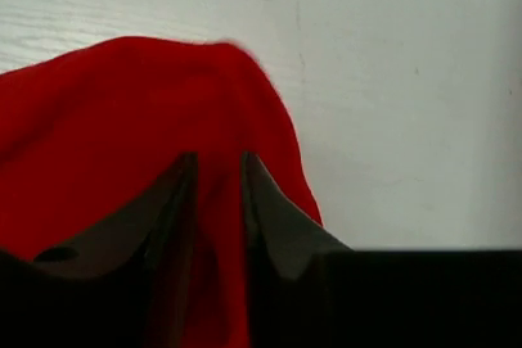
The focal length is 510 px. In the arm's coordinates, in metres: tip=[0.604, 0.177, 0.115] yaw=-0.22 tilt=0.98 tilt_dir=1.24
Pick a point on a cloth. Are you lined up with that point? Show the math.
Cloth: at (12, 161)
Spot straight below the gripper: (193, 157)
Gap right in the picture ≈ -0.077 m
Gap up in the picture ≈ -0.002 m
Picture right, in the arm's axes = (cos(yaw), sin(yaw)) = (cos(-0.22), sin(-0.22)) = (0.976, -0.218)
Picture up, in the arm's axes = (-sin(yaw), cos(yaw)) = (0.218, 0.976)
Move = gap right × picture right + gap up × picture up = -0.077 × (0.976, -0.218) + (-0.002) × (0.218, 0.976) = (-0.076, 0.015) m
Target = tip + move = (0.604, 0.177) + (-0.076, 0.015) = (0.528, 0.192) m
Length of the move = √((-0.076)² + 0.015²) = 0.077 m
Lined up (within 0.02 m)? 0.077 ≥ 0.02, so no
